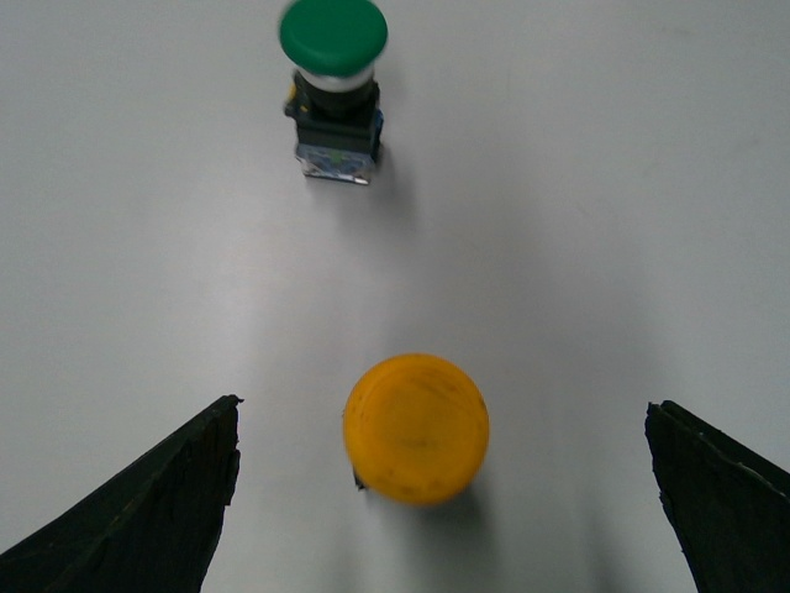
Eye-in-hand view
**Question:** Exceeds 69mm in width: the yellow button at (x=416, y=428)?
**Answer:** No

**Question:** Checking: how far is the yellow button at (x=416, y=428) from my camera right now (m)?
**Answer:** 0.120m

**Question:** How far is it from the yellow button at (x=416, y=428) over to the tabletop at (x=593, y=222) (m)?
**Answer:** 0.160m

